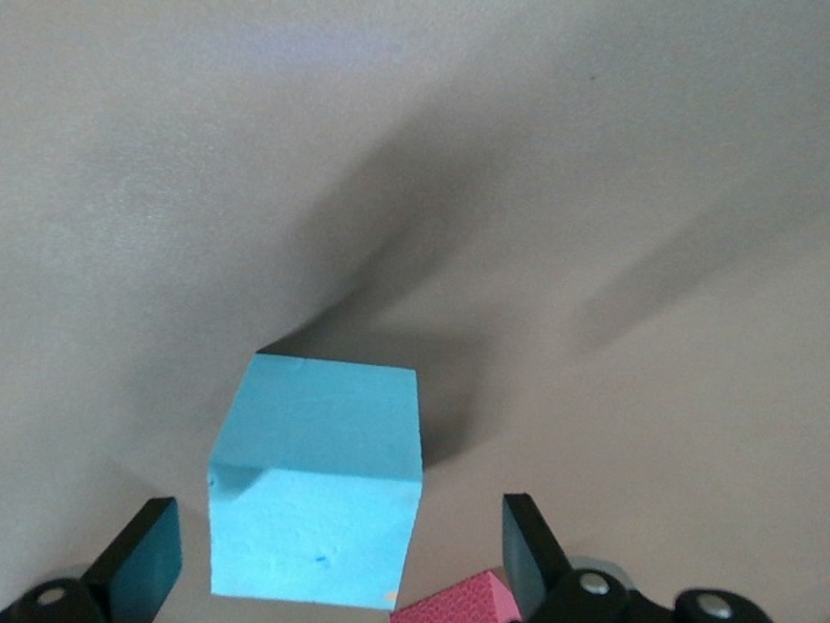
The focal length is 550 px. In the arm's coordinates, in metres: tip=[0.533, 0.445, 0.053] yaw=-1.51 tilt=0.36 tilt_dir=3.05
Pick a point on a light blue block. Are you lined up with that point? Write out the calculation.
Light blue block: pixel (314, 463)
Where the gripper would land: (343, 502)
Gap right in the picture ≈ -0.008 m
Gap up in the picture ≈ 0.014 m
Picture right, in the arm's axes = (cos(yaw), sin(yaw)) = (cos(-1.51), sin(-1.51)) = (0.061, -0.998)
Picture up, in the arm's axes = (-sin(yaw), cos(yaw)) = (0.998, 0.061)
Move = gap right × picture right + gap up × picture up = -0.008 × (0.061, -0.998) + 0.014 × (0.998, 0.061) = (0.013, 0.009) m
New position = tip + move = (0.533, 0.445) + (0.013, 0.009) = (0.546, 0.454) m
Distance to move = √(0.013² + 0.009²) = 0.016 m
Lined up (within 0.02 m)? 0.016 < 0.02, so yes
